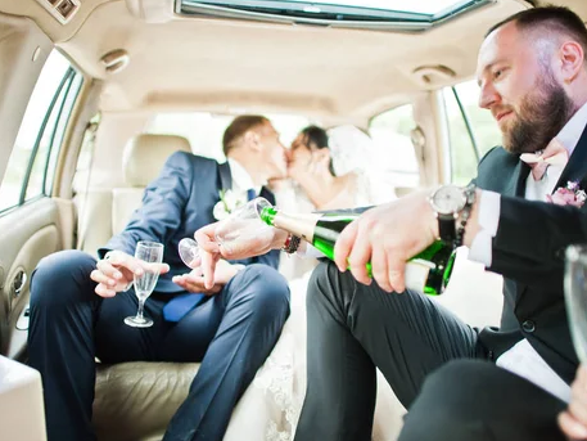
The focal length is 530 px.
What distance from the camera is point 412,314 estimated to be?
1.40 m

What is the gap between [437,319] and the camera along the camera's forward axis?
1431mm

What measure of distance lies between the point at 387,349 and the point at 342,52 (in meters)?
1.75

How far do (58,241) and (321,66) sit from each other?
1728mm

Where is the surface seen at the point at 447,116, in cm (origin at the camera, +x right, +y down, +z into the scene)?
(96, -65, 327)

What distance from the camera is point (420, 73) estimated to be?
2853mm

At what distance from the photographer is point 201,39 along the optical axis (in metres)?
2.45

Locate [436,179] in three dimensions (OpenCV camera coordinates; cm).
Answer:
(92, -27, 342)

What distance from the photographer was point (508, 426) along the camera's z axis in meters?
0.84

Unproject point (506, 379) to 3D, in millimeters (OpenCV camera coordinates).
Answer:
(354, 265, 877)

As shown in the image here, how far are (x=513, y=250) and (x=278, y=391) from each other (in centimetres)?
108

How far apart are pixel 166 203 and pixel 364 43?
121cm

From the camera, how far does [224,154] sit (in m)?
2.86

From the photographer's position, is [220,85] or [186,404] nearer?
[186,404]

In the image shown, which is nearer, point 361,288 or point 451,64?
point 361,288

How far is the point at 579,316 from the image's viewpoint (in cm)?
70

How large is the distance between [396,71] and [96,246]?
1.96 metres

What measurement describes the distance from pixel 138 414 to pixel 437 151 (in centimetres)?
236

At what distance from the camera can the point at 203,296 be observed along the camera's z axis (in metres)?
2.09

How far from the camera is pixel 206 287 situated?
179 centimetres

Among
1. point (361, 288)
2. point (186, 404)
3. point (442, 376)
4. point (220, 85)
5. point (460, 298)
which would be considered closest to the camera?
point (442, 376)

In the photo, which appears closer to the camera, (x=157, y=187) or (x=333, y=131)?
(x=157, y=187)

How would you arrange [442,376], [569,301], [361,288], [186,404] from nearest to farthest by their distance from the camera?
[569,301] < [442,376] < [361,288] < [186,404]
